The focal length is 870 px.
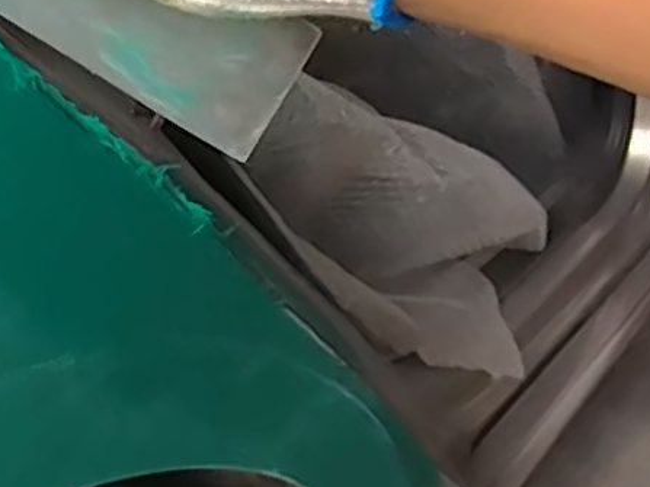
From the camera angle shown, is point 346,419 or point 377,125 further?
point 377,125

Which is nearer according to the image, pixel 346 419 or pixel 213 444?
pixel 213 444

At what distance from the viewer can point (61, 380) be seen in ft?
1.199

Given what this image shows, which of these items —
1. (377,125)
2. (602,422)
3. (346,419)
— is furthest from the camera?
(602,422)

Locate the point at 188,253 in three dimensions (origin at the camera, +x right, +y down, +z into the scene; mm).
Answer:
(-66, 4, 417)

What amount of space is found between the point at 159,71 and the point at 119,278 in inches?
4.28

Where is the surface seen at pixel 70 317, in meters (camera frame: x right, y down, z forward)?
(-0.108, 0.031, 0.367)

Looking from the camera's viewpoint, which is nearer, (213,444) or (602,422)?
(213,444)

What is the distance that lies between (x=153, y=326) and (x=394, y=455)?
272mm

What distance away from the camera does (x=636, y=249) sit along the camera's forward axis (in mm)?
1137

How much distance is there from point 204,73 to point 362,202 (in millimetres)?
510

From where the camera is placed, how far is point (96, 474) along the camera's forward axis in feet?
1.292

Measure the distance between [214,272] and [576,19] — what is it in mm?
242

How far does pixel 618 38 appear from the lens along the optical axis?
0.789 ft

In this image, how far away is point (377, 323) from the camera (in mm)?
837

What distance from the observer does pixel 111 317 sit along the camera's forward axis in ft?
1.258

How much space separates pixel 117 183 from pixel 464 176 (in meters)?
0.554

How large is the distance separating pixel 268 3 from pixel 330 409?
340mm

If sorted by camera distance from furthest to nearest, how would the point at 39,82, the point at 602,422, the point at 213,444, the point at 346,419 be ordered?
1. the point at 602,422
2. the point at 346,419
3. the point at 213,444
4. the point at 39,82

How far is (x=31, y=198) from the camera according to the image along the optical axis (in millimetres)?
353

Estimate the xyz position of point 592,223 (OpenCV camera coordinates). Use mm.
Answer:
(335, -27, 1097)

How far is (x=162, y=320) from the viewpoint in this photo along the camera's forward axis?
406 millimetres

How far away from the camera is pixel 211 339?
0.437 meters
